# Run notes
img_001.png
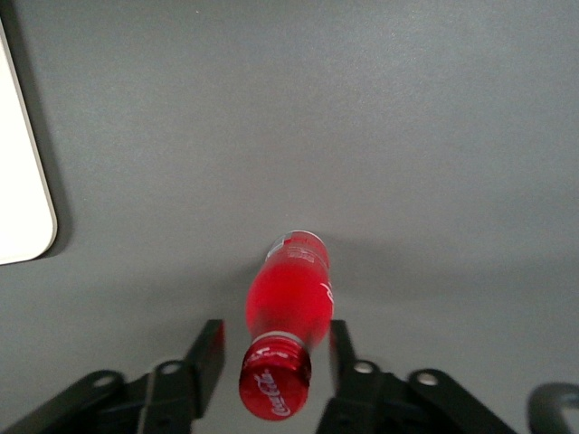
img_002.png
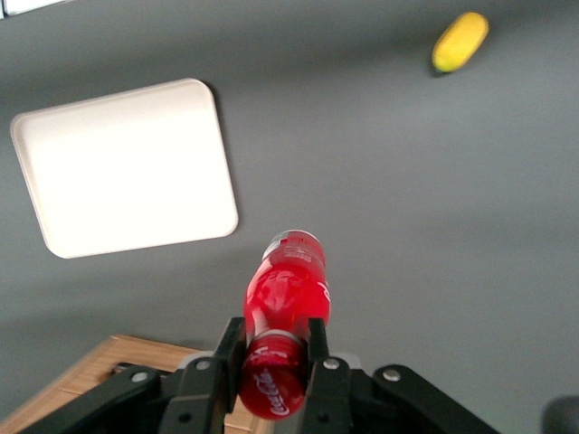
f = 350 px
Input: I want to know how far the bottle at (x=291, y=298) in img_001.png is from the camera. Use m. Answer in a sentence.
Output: The depth of the bottle at (x=291, y=298) in img_001.png is 0.177 m.
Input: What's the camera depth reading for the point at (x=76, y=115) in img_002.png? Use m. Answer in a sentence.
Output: From the lens, the point at (x=76, y=115) in img_002.png is about 0.592 m away.
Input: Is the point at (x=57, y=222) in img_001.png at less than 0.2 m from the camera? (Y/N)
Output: N.
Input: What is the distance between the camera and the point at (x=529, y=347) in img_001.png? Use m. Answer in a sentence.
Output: The point at (x=529, y=347) in img_001.png is at a depth of 0.310 m.
